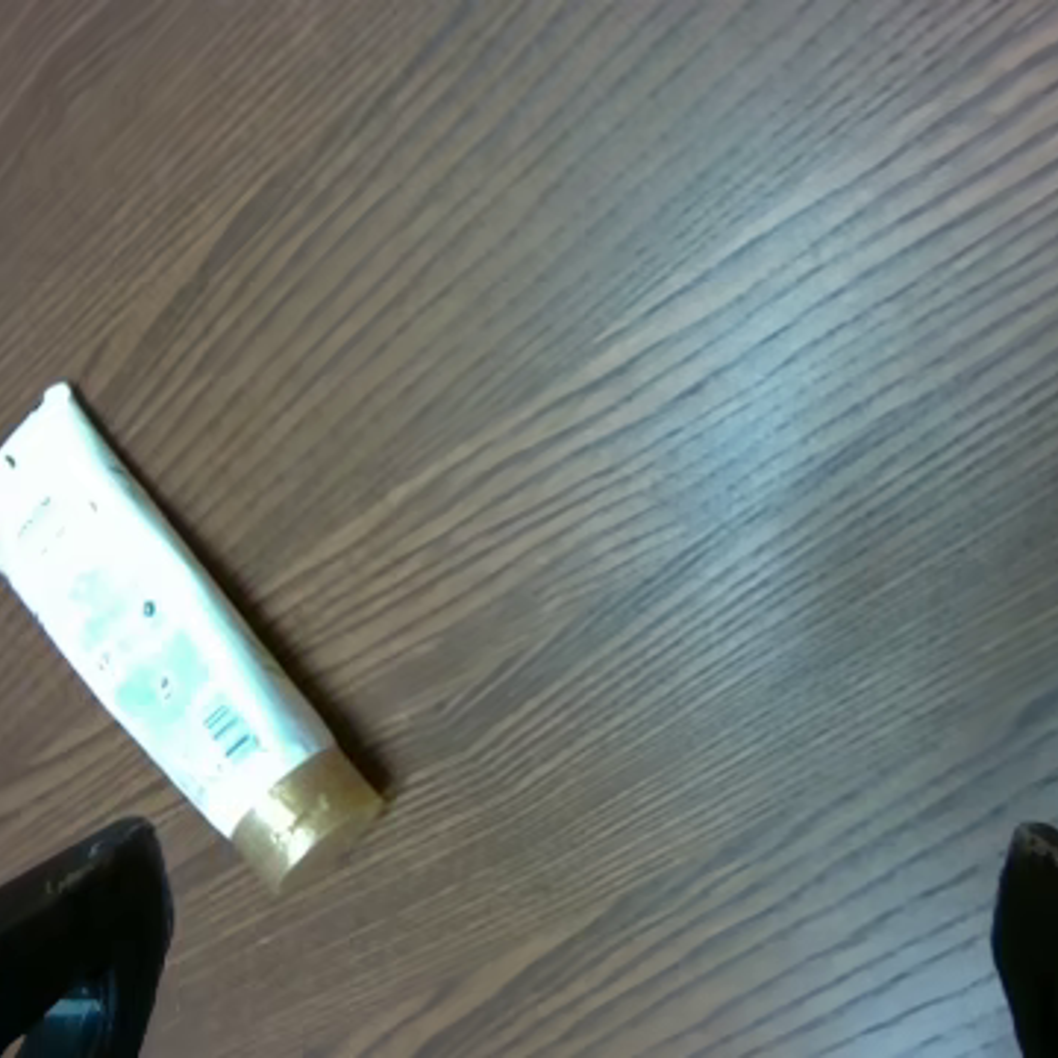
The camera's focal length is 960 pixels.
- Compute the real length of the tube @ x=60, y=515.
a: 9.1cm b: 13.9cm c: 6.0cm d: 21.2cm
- d: 21.2cm
